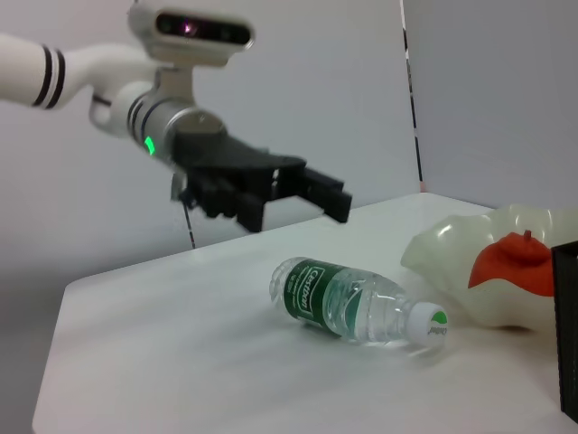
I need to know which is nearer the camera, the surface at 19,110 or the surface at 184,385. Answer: The surface at 184,385
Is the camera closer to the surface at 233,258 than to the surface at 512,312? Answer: No
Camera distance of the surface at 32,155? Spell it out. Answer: Seven hundred eighty-five millimetres
